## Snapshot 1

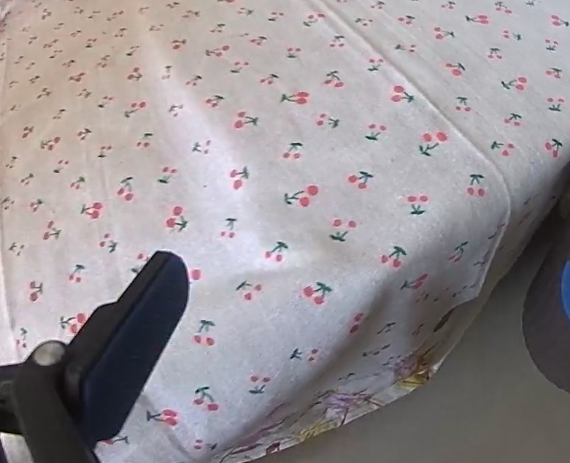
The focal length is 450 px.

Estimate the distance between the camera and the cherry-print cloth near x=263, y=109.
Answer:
Approximately 271 mm.
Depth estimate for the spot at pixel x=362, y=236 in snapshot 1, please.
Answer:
Approximately 214 mm.
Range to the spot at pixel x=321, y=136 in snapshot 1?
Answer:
Approximately 251 mm.
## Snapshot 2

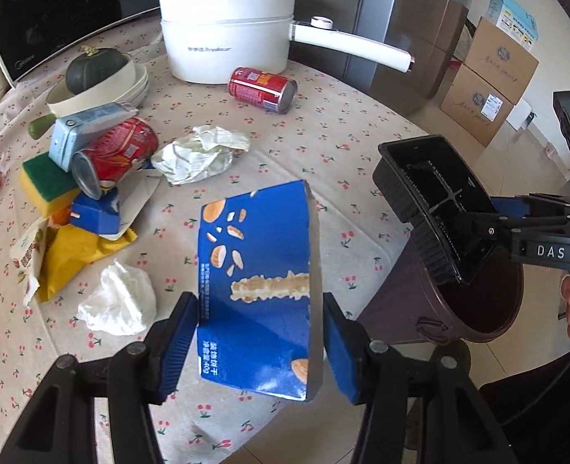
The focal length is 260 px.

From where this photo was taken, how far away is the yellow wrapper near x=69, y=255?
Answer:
Approximately 168 mm.
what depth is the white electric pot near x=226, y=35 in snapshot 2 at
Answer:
Approximately 266 mm.
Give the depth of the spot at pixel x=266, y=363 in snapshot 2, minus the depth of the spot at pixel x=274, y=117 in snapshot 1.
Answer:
-175 mm.
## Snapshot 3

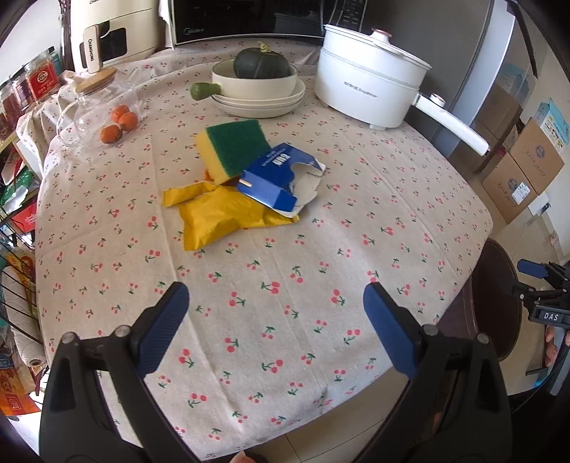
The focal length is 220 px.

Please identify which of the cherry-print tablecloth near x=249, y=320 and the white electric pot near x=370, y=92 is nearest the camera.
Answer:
The cherry-print tablecloth.
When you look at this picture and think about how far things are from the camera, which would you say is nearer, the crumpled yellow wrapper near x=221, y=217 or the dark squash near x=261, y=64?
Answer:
The crumpled yellow wrapper.
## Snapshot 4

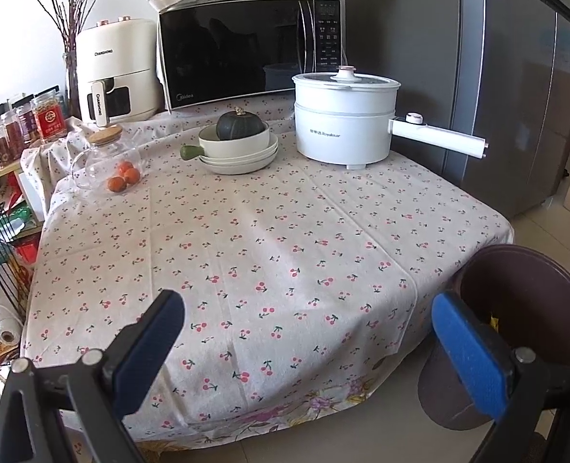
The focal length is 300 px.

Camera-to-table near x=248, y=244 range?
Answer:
Approximately 418 mm.
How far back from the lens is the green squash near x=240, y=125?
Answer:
Approximately 554 mm.
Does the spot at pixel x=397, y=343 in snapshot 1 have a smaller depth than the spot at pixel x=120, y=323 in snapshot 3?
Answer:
Nope.
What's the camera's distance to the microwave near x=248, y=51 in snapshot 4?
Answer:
Approximately 596 mm.
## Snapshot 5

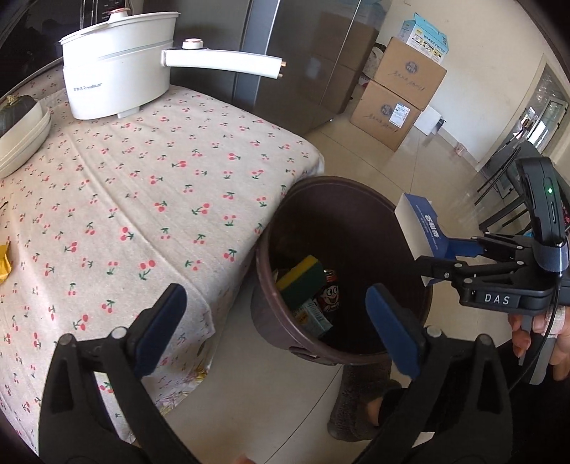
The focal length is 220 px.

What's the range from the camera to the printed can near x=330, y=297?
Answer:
Approximately 444 mm.
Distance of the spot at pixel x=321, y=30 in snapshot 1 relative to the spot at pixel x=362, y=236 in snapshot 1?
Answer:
Approximately 172 mm.
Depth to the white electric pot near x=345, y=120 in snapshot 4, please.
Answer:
Approximately 521 mm.
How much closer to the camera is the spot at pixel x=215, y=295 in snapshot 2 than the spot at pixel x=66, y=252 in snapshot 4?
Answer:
300 mm.
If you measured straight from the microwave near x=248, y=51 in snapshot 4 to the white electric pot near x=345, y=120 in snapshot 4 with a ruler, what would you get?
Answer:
Approximately 301 mm.
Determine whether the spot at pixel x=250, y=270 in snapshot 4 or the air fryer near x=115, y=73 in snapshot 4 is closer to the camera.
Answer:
The spot at pixel x=250, y=270 in snapshot 4.
